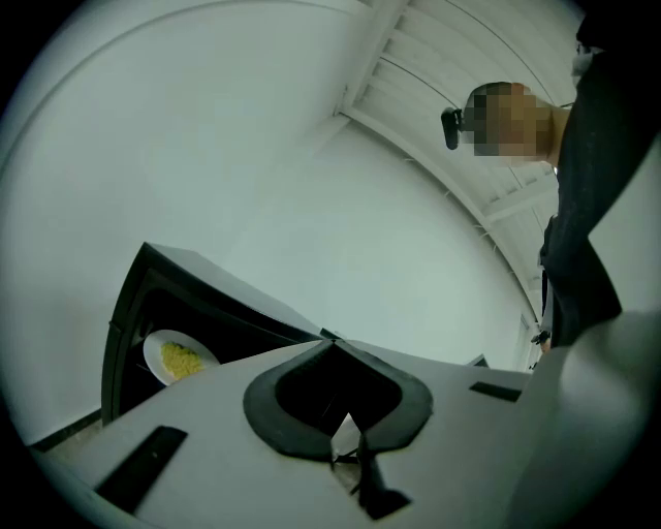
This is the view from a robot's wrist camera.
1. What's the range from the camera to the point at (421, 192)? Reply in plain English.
The point at (421, 192) sits 1350 mm from the camera.
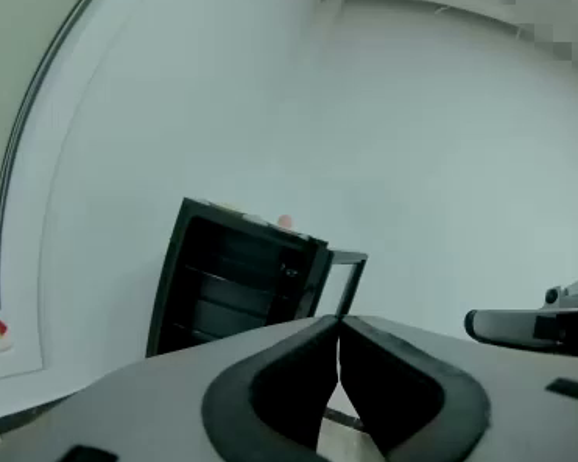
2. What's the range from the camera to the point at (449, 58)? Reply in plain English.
The point at (449, 58) sits 993 mm from the camera.
